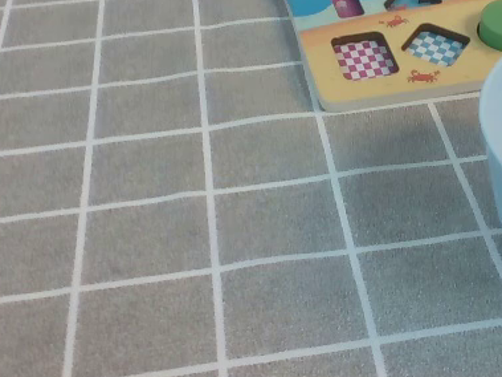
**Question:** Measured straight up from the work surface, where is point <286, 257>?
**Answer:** 0.0 centimeters

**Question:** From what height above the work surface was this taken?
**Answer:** 21.1 centimeters

